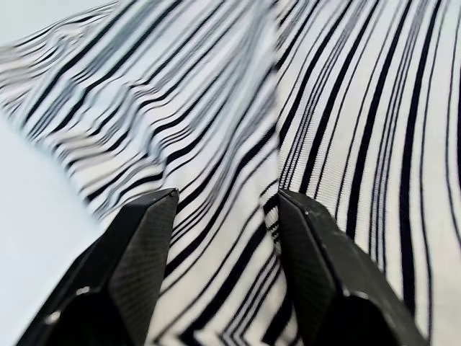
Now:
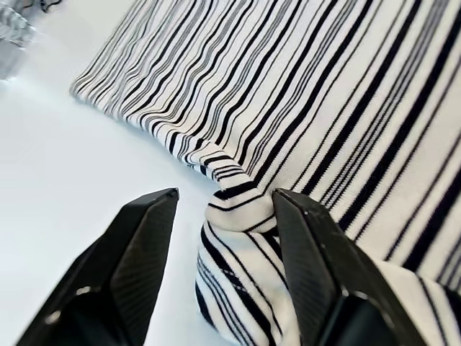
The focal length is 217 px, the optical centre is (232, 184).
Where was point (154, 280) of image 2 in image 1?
on the gripper
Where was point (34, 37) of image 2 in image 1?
out of view
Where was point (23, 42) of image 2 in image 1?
out of view
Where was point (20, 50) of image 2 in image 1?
out of view
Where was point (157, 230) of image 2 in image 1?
on the gripper
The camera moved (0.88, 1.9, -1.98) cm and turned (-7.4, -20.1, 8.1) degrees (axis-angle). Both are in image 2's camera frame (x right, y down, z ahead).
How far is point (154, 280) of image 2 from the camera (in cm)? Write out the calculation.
Same point in image 1: it moves with the camera, so can't triangulate
Estimated depth ~ 7.3 cm
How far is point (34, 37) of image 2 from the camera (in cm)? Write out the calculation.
Same point in image 1: out of view, so can't triangulate
Estimated depth ~ 39.8 cm
